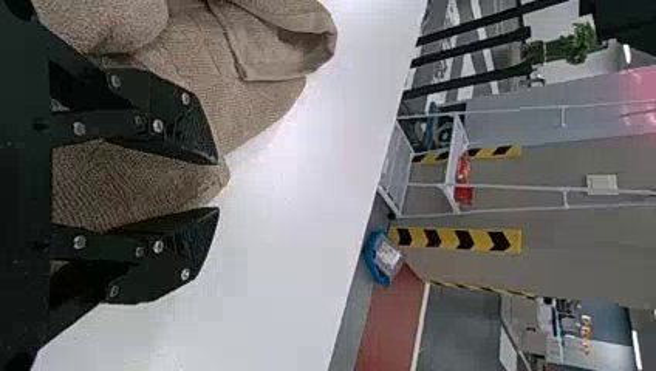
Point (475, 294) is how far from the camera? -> 4.171m
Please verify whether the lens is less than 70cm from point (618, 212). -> nope
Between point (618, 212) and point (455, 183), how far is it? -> 0.766m
